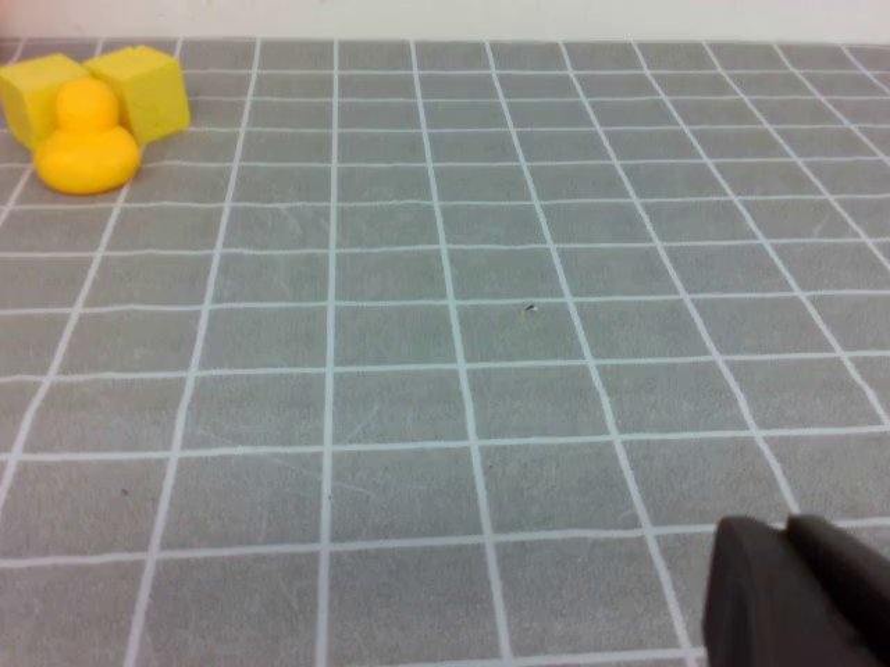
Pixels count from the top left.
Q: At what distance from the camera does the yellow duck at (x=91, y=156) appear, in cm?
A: About 39.5 cm.
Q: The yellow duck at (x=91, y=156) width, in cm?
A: I'd estimate 4.1 cm.
